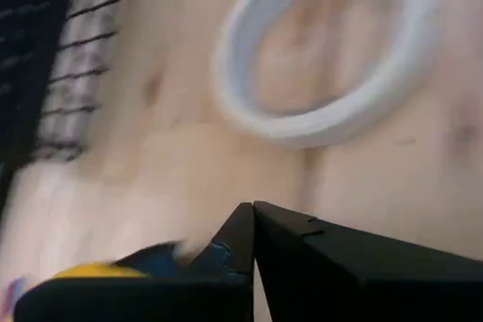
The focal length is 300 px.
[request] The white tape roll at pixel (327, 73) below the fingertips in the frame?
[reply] no
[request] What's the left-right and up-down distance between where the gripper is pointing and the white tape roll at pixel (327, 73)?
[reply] 1.5 inches to the right; 1.9 inches up
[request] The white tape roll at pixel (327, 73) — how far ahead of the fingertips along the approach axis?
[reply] 2.1 inches
